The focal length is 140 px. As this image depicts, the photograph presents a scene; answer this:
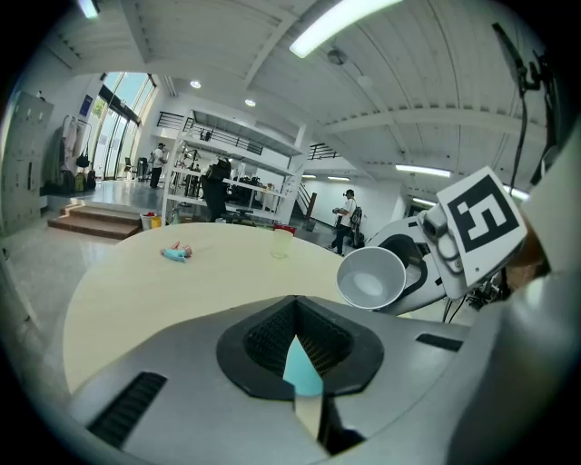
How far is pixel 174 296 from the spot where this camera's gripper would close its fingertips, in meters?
0.269

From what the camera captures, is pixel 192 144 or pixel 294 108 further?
pixel 294 108

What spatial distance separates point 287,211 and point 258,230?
189.1cm

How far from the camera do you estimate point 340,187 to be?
5.167 meters

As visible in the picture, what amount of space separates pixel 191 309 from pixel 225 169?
3.163m

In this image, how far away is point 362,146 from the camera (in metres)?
2.983

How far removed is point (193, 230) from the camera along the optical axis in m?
0.521

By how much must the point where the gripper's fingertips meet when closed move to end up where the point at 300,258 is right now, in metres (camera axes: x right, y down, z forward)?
(0.022, 0.070, 0.483)

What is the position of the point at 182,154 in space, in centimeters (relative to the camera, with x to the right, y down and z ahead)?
(-144.2, -98.2, 135.2)

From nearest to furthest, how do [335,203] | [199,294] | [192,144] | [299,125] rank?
[199,294] → [192,144] → [299,125] → [335,203]

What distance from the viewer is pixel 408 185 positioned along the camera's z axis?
3946 mm

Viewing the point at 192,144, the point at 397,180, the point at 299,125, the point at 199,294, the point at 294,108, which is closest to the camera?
the point at 199,294

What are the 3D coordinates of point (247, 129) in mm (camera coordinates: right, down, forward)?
(-674, -1488, 1692)

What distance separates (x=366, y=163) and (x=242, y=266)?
4792 millimetres

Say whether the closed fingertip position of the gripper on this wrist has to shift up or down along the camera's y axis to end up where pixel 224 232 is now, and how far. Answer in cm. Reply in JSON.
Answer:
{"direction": "up", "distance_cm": 4.5}

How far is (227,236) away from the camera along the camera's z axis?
57.9 cm

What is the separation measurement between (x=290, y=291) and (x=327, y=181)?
579.6 cm

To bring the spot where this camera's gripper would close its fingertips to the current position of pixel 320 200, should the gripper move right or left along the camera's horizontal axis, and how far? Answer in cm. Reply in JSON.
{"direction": "right", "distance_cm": 117.0}

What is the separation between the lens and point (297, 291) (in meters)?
0.360

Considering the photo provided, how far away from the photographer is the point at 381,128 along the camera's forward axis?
199.8 cm

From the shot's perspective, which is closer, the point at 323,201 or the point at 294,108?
the point at 294,108

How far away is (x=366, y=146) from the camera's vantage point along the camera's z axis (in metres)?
2.897

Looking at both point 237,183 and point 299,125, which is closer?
point 237,183

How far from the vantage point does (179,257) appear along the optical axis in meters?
0.301

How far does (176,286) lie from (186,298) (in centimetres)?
4.3

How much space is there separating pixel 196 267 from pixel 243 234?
368mm

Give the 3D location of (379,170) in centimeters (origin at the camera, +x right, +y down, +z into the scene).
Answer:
(260.0, -182.8, 356.8)
